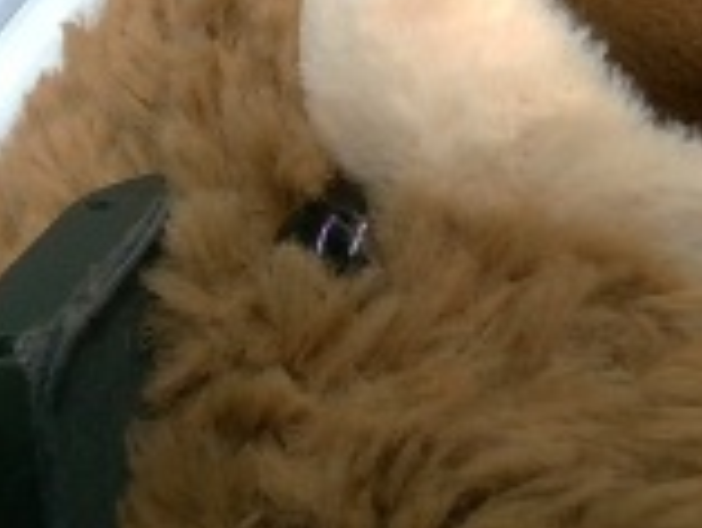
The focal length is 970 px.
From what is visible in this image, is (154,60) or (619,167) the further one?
(154,60)

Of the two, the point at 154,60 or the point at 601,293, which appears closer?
the point at 601,293

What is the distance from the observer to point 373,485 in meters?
0.077

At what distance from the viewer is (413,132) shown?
81 mm

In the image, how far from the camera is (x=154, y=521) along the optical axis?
0.081 meters

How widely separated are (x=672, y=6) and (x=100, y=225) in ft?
0.174

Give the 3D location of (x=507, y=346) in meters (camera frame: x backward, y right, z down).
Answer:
(-0.078, 0.013, 0.007)

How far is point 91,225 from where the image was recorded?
8.8cm

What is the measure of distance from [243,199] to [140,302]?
1.3 centimetres

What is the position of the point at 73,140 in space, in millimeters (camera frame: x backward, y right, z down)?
(-105, -29, -13)

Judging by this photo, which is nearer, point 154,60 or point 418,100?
point 418,100

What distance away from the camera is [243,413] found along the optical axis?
8.2cm

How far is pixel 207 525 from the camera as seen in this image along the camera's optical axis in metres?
0.080

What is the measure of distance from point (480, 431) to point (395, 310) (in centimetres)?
1.2

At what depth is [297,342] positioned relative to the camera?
0.082 meters

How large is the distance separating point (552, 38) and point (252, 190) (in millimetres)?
32

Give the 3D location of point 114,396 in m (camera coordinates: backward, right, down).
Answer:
(-0.079, -0.018, 0.010)

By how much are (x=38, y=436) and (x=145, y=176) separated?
0.035 m

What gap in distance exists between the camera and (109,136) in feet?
0.338

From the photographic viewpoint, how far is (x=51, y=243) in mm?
85

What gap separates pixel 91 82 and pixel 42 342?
47 mm
